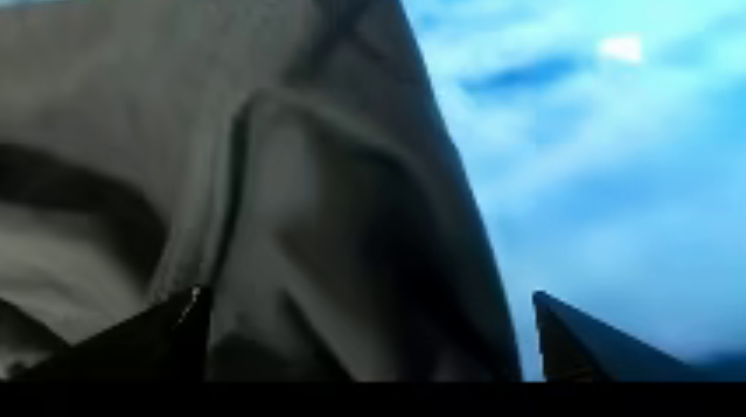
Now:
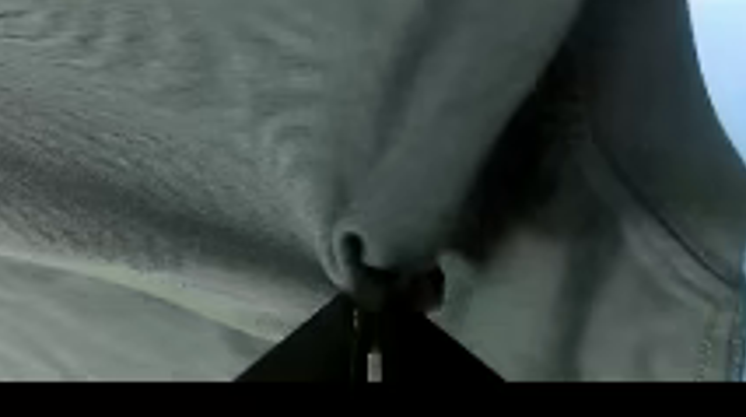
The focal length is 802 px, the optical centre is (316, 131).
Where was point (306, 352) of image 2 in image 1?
on the gripper
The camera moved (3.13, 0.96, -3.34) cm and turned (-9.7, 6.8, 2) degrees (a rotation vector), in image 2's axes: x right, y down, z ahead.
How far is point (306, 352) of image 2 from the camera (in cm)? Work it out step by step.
Same point in image 1: it moves with the camera, so can't triangulate
Depth: about 14.9 cm
